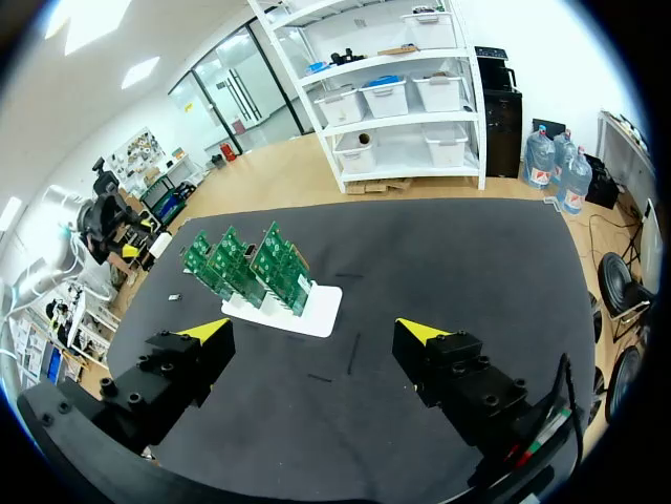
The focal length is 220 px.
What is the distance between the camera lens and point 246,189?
2.661m

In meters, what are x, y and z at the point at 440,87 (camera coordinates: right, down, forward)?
(0.688, -0.905, 0.894)

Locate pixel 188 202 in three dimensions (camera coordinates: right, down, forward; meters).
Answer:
(-2.449, -0.788, 3.503)

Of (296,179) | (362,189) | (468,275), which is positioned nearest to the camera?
(468,275)

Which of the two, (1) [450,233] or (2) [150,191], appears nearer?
(1) [450,233]

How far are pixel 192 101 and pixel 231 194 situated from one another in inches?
105.22

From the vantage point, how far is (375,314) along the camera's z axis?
0.920 feet

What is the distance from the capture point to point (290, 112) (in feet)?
10.563

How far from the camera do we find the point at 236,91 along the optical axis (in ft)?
9.982

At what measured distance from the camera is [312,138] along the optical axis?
3091 millimetres

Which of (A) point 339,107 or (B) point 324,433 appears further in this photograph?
(A) point 339,107

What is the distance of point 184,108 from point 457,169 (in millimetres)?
4977

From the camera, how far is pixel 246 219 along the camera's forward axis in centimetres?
58.7

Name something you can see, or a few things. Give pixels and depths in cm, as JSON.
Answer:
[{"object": "cards", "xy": [257, 268], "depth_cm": 21.9}]

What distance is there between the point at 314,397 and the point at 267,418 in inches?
2.96

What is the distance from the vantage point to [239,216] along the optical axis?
0.619m

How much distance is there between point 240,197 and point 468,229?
2.636 metres

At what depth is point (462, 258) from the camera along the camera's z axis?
0.278 metres
